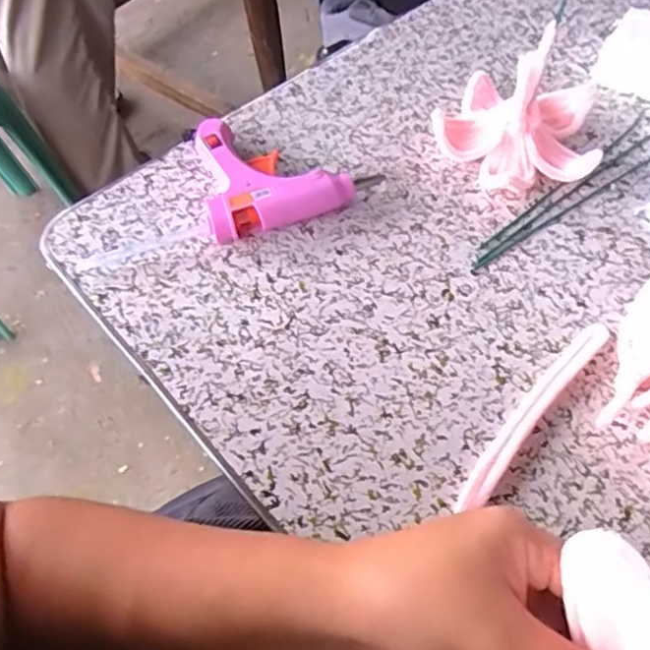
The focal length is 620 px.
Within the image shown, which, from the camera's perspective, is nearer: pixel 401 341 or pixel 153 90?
pixel 401 341

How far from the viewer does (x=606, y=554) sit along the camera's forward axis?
0.666 feet

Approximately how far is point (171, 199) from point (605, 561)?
361 millimetres

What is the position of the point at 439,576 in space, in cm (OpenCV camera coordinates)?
(4.0, 8.8, 21.9)

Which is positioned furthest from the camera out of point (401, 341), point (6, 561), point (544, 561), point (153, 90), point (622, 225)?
point (153, 90)

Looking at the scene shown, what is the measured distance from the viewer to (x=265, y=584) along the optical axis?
0.237 m

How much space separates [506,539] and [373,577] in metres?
0.051

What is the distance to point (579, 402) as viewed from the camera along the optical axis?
0.346 meters

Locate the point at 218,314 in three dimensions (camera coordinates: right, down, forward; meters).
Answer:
(-0.067, -0.007, 0.394)

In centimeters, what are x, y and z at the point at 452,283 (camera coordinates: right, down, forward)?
(8.3, -2.7, 39.6)

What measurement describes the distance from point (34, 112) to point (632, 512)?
3.795ft

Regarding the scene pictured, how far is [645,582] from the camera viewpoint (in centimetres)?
19.8

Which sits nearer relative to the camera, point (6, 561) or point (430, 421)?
point (6, 561)

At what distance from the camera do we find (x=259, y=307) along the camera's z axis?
1.293 feet

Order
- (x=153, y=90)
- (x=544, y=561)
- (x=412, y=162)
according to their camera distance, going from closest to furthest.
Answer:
1. (x=544, y=561)
2. (x=412, y=162)
3. (x=153, y=90)

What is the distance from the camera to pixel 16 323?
48.06 inches

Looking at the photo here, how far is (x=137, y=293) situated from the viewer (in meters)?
0.406

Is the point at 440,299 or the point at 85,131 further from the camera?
the point at 85,131

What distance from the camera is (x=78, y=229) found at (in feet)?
1.442

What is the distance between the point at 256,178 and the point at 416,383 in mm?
178

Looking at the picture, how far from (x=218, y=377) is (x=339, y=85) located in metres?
0.278

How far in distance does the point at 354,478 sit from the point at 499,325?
130mm

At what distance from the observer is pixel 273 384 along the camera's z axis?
36.5cm
